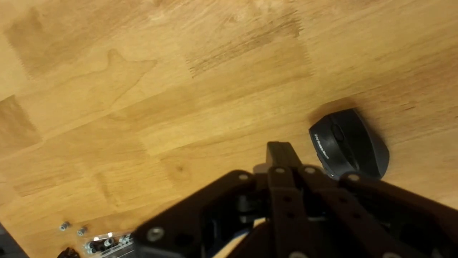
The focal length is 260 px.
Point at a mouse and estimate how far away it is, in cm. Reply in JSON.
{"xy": [349, 143], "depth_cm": 28.4}
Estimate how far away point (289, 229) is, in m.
0.080
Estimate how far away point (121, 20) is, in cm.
31.0
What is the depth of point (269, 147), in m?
0.160
